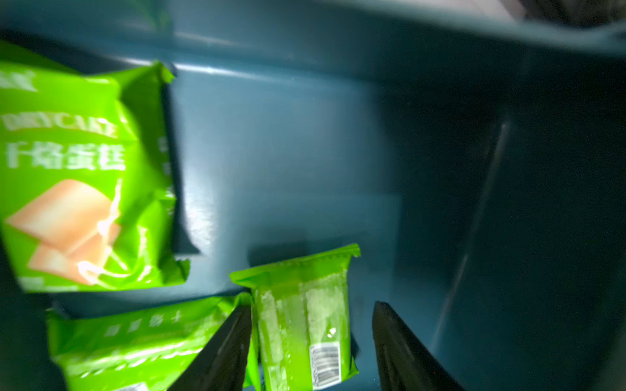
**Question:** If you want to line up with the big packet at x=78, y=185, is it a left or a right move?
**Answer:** Left

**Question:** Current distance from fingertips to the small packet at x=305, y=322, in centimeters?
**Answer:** 0.6 cm

